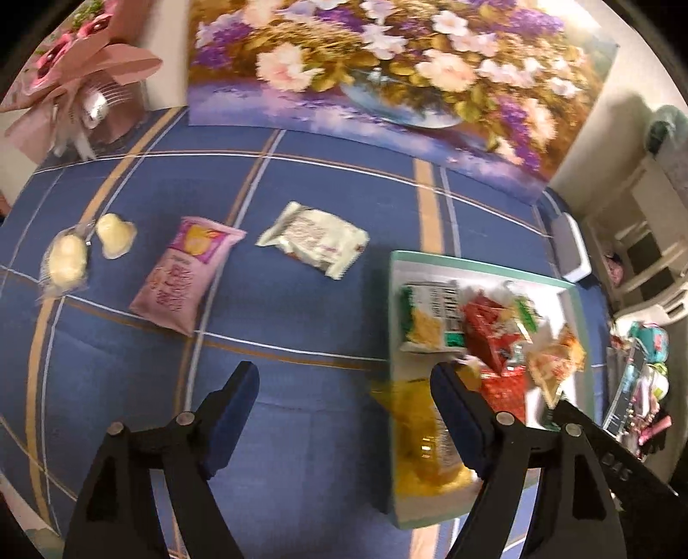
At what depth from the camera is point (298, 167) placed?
0.938 ft

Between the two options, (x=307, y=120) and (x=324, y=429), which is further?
(x=307, y=120)

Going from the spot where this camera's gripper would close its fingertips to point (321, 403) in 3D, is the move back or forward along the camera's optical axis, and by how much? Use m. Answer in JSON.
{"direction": "forward", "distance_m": 0.060}

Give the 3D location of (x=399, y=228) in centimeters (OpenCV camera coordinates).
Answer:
(6.0, -7.1, 27.4)

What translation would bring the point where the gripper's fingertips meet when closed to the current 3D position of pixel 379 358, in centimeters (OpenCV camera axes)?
(3.0, 1.8, 8.2)

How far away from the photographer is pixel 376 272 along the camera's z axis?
0.806ft

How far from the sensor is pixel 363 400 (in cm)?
19.7

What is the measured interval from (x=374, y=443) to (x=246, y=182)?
288mm

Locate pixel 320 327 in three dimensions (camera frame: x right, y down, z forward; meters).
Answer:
(-0.018, 0.027, 0.215)

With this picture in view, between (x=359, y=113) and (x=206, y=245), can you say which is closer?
(x=206, y=245)

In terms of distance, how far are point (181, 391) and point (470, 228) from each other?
1.157 ft

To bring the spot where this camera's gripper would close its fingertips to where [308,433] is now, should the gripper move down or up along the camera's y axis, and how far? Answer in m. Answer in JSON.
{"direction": "down", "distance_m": 0.071}

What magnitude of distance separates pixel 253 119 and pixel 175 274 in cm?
26.6

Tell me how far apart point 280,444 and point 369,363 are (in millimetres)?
97

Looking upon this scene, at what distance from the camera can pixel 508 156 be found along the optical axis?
0.302 metres

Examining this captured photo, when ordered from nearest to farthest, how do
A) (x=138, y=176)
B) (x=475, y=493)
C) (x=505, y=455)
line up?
(x=505, y=455) < (x=475, y=493) < (x=138, y=176)

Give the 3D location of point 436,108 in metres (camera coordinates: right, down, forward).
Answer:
(0.123, -0.245, 0.270)

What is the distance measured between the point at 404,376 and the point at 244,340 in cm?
13.4

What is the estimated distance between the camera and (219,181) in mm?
259

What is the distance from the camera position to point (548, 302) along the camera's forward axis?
27.7 centimetres

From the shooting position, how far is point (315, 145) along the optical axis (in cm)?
30.9

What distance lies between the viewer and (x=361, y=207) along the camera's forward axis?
0.903ft

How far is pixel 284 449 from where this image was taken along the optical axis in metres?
0.171

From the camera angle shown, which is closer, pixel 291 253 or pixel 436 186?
pixel 291 253

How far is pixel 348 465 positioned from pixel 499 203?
0.397 meters

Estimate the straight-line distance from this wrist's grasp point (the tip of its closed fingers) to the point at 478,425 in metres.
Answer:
0.076

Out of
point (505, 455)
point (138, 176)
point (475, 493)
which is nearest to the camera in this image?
point (505, 455)
